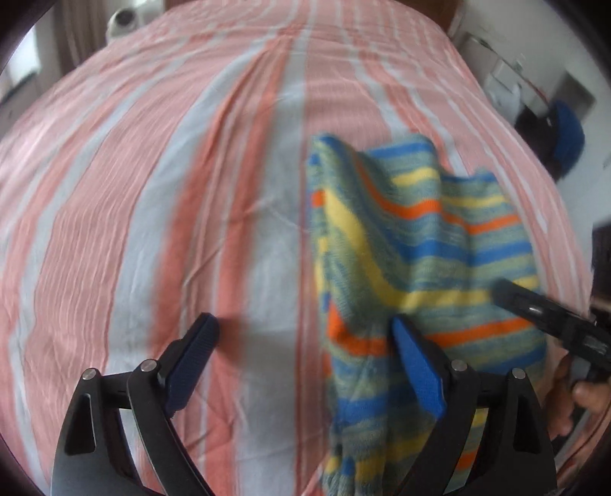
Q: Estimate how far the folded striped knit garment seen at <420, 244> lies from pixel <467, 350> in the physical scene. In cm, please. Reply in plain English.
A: Best guess: 6.7 centimetres.
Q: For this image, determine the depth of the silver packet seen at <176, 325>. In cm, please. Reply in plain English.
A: I'd need a view that shows the silver packet, and this one doesn't.
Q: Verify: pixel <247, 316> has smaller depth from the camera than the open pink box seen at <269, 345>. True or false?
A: I can't spot any open pink box.
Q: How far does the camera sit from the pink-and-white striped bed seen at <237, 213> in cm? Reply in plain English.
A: The depth is 11.8 centimetres.
